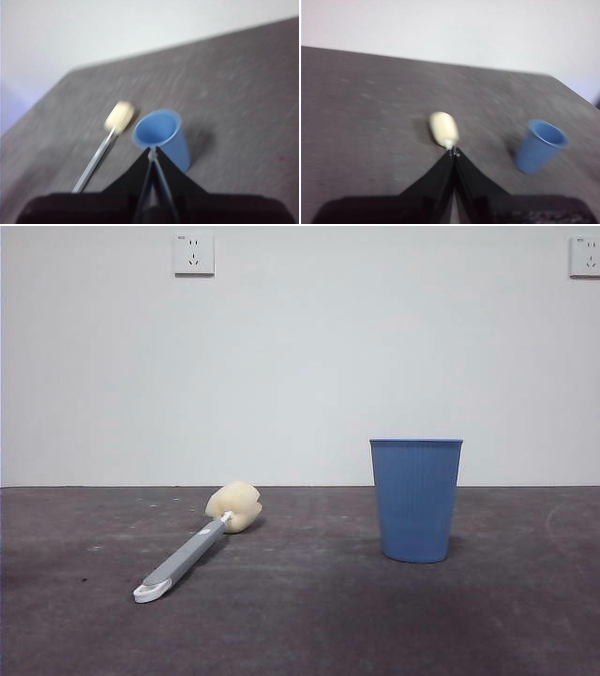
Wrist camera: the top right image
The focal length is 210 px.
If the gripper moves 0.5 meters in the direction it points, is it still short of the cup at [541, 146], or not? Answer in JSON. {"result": false}
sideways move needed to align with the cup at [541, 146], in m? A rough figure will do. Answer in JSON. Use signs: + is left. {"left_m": -0.17}
